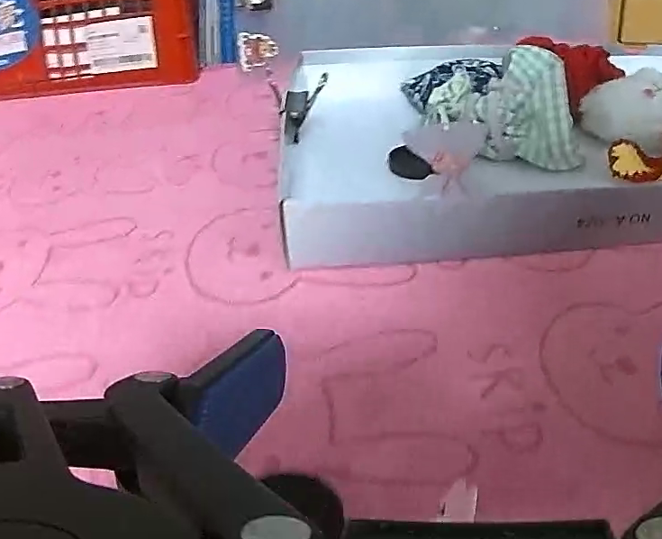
1. Camera-to-shallow grey tray at pixel (570, 225) range in inches?
11.2 inches
2. What is the distance between point (238, 66) and point (161, 144), measured point to point in inches?
6.1 inches
3. Measure the straight-line distance from the pale bow at pixel (448, 154) to point (193, 93). Report lengths in inches.
9.6 inches
4. Locate the red crate with one point.
(13, 27)
